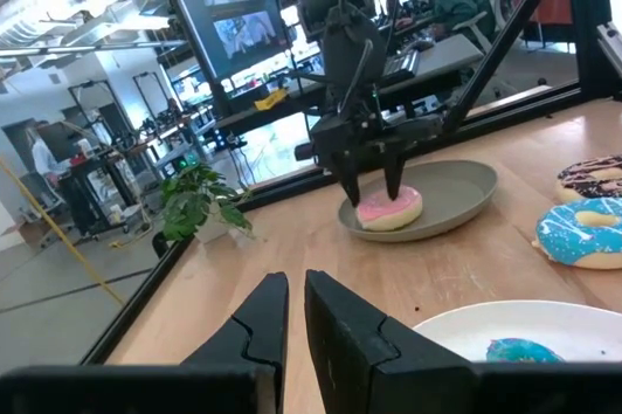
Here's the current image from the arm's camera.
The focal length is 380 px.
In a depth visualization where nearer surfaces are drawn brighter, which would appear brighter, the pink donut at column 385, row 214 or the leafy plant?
the pink donut
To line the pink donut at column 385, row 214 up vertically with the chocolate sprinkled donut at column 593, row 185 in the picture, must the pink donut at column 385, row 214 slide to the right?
yes
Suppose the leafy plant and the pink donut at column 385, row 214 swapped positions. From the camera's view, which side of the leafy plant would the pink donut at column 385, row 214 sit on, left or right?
left
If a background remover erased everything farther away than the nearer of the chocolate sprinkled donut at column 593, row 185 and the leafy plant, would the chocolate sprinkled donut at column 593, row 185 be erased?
no
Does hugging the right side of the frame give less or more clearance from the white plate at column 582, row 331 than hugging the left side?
less
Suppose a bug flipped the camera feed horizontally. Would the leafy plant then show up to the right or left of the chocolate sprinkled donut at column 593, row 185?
right
